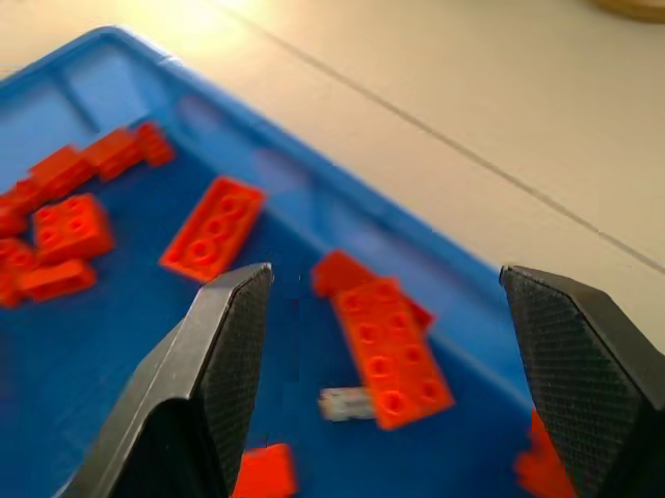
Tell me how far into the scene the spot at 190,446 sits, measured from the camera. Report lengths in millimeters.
60 mm

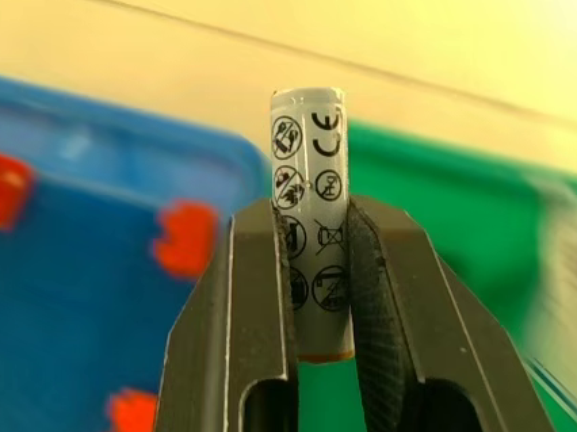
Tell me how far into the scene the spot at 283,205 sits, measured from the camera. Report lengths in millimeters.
93 mm

